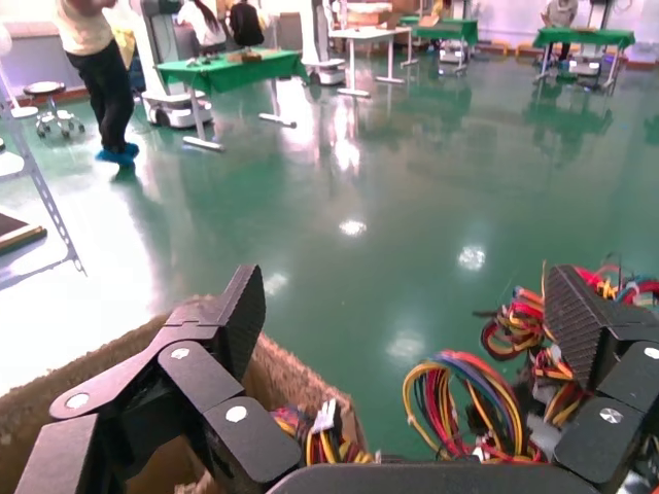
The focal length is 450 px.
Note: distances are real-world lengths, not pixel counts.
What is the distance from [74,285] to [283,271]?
49.97 inches

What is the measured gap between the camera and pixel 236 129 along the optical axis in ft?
14.697

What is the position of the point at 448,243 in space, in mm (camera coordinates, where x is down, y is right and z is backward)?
(-20, 662, -2439)

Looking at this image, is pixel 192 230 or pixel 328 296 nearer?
pixel 328 296

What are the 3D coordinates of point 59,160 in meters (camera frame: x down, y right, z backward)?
(-0.736, -2.270, -4.033)

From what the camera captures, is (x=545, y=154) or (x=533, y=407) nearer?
(x=533, y=407)

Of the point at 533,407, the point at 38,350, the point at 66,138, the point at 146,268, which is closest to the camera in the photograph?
the point at 533,407

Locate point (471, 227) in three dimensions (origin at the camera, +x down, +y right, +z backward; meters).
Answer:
(-0.113, 0.835, -2.574)

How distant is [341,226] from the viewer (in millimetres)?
2684

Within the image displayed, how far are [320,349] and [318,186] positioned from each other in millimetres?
1588

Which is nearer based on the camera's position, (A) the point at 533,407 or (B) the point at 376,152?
(A) the point at 533,407

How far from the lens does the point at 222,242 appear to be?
2.649 metres

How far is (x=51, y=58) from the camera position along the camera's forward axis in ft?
18.720

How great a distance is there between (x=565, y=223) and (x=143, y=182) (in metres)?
2.959

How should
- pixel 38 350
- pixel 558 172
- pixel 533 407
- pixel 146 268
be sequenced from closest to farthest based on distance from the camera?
pixel 533 407 < pixel 38 350 < pixel 146 268 < pixel 558 172

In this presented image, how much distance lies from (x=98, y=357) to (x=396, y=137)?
12.238ft

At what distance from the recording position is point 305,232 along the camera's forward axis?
8.713 feet

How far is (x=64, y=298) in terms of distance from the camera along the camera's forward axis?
1.094m

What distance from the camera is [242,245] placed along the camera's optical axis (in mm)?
2600

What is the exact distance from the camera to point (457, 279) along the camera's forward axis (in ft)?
7.043

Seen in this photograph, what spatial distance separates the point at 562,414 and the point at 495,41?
334.40 inches

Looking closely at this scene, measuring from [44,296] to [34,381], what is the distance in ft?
2.383

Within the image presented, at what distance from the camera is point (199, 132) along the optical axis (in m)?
4.252
